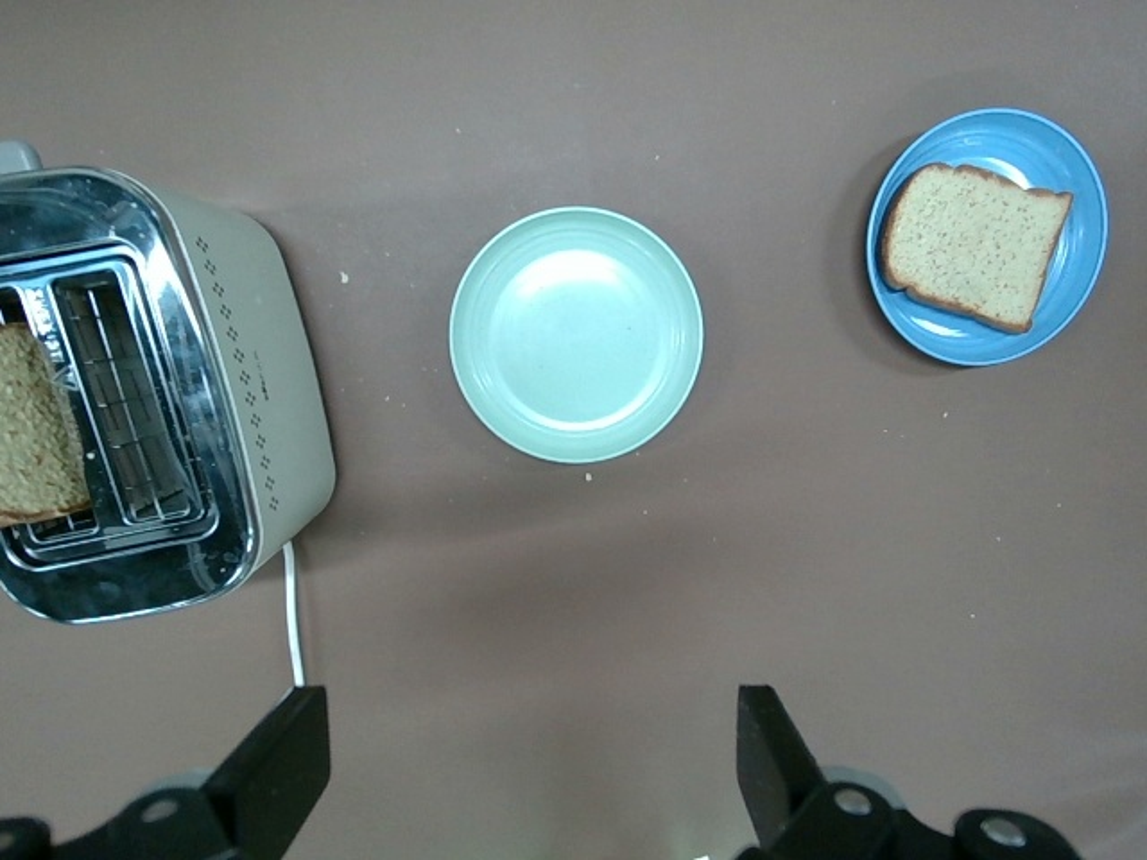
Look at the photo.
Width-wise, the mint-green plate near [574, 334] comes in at 7.9 inches.
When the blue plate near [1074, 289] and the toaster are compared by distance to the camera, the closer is the toaster.
